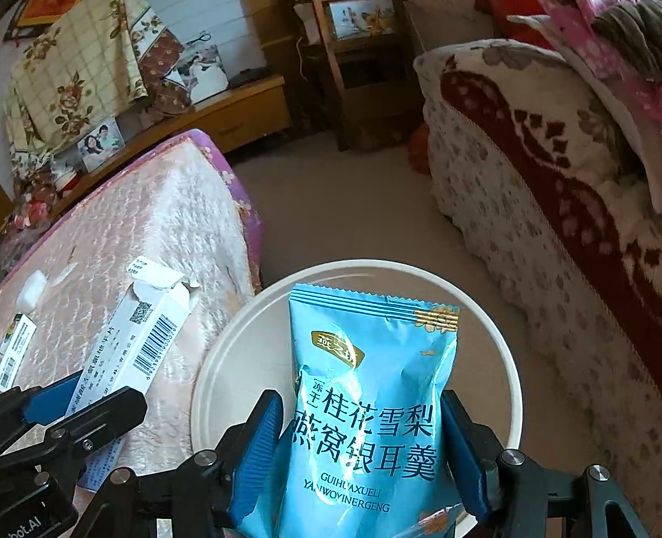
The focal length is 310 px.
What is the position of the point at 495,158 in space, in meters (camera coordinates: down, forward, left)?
(-0.201, 0.456, -0.273)

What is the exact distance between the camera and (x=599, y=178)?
10.48 inches

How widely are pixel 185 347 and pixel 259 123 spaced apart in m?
1.287

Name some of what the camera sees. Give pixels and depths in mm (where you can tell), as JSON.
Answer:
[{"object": "bucket", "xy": [498, 344], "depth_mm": 207}, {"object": "bed", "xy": [151, 224], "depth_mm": 311}, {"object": "blue snack packet", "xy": [372, 414], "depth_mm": 94}, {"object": "green-and-white box", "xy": [13, 352]}]

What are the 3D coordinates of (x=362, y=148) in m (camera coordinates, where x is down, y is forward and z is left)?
(-0.522, 1.261, -0.126)

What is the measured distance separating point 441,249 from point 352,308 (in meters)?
0.725

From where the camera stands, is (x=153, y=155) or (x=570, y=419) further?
(x=153, y=155)

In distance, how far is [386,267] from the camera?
28.0cm

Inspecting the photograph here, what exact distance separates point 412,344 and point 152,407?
0.606ft

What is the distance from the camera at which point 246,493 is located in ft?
0.207

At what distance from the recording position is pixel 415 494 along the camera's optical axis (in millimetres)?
74

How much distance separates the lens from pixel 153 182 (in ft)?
1.376

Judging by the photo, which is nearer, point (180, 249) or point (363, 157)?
point (180, 249)

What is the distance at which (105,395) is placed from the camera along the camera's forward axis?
10.5 cm

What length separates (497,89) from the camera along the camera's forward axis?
0.372 meters

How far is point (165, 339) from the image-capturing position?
0.134 m

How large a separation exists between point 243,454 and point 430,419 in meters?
0.060

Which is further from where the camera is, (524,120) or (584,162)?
(524,120)
